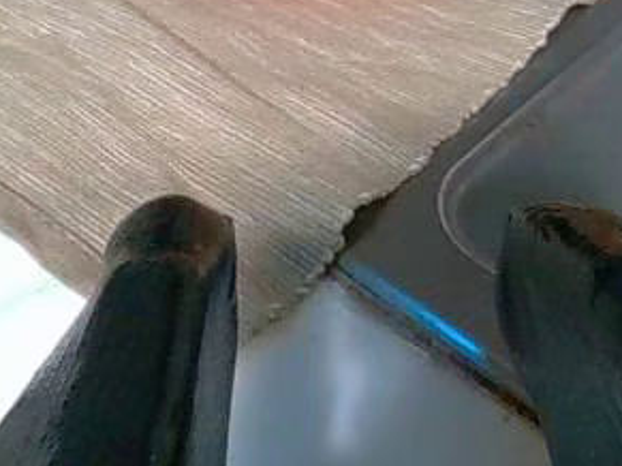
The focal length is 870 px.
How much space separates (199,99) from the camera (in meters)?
0.204

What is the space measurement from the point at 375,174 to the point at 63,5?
10.9 cm

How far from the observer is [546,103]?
0.202 m

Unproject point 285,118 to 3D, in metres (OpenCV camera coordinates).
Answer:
(-0.006, -0.027, 0.198)

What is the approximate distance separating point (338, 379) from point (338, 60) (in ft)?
0.286

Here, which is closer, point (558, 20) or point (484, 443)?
point (484, 443)

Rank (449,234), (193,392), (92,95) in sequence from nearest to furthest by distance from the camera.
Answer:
(193,392), (449,234), (92,95)

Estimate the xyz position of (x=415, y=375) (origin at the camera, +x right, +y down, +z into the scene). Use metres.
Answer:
(0.019, 0.026, 0.158)

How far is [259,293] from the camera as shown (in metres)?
0.168

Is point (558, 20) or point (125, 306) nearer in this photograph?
point (125, 306)

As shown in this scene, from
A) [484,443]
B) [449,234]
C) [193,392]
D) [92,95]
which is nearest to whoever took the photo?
[193,392]

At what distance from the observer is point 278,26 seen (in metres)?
0.222

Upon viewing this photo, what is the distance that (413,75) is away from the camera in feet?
0.678

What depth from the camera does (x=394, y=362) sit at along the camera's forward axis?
0.525 ft

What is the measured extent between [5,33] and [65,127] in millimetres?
46

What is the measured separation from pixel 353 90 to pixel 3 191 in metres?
0.084

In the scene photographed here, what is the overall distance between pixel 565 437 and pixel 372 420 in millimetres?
67

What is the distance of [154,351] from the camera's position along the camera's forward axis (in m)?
0.068

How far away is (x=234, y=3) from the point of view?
230 millimetres

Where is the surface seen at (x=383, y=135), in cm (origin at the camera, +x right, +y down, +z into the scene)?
(1.6, -2.2, 19.3)

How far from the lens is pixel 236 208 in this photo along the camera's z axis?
18.0 centimetres

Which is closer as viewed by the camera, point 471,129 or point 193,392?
point 193,392

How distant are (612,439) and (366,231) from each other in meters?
0.104
